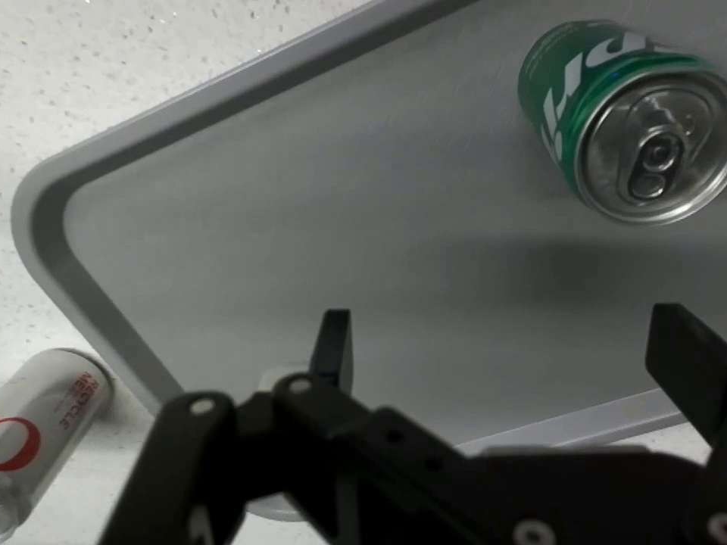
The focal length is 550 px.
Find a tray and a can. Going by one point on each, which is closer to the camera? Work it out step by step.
Tray: pixel (339, 182), depth ≈ 29.8 cm
Can: pixel (631, 107), depth ≈ 17.4 cm
Comparison: 17.4 < 29.8
Closer to the camera: can
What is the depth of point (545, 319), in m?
0.34
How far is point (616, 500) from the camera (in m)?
0.08
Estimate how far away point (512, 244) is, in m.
0.31
